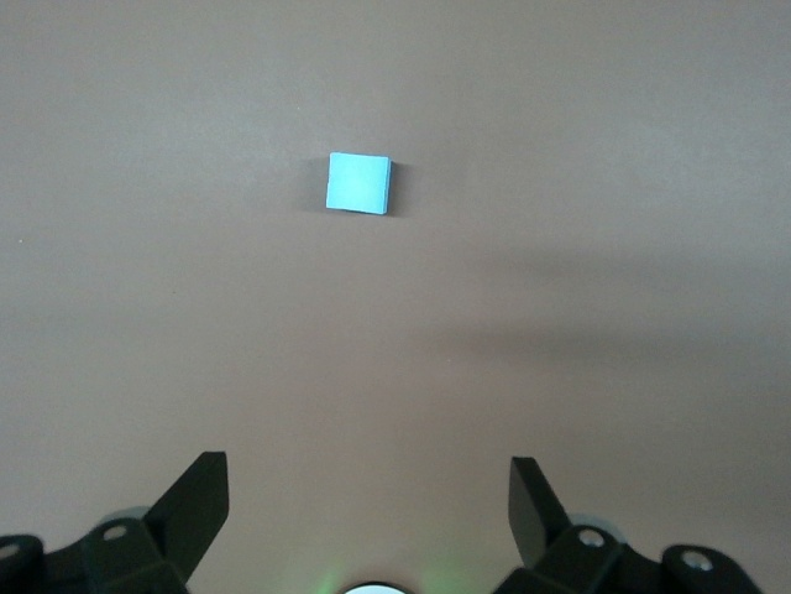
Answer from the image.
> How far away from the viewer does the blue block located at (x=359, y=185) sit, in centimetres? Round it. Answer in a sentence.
The z-distance from the camera to the blue block located at (x=359, y=185) is 50 centimetres.
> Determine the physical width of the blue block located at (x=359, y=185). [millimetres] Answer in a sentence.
The blue block located at (x=359, y=185) is approximately 62 millimetres in width.
